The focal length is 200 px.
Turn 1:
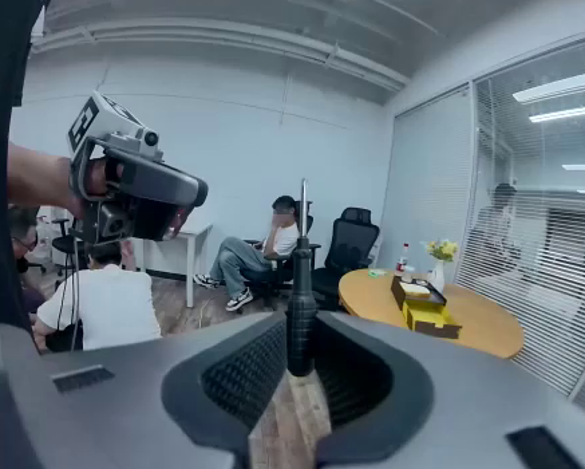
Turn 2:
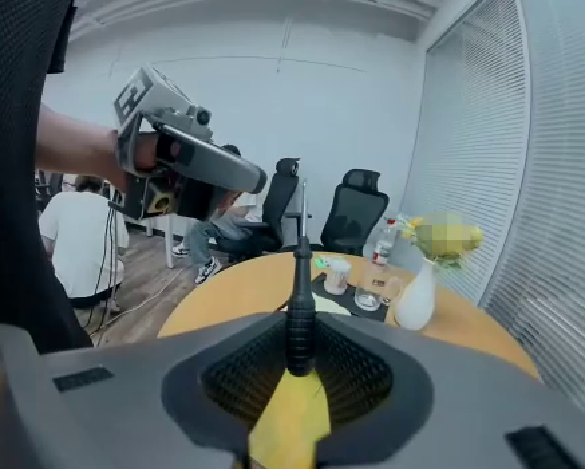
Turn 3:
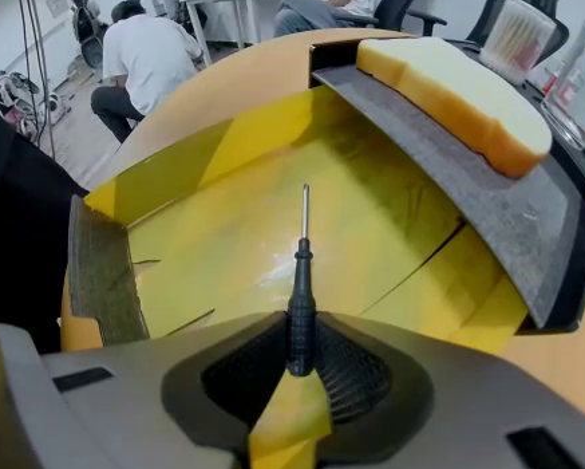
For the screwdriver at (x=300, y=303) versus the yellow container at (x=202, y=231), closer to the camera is the screwdriver.
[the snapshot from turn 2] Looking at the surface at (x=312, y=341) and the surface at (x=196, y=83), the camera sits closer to the surface at (x=312, y=341).
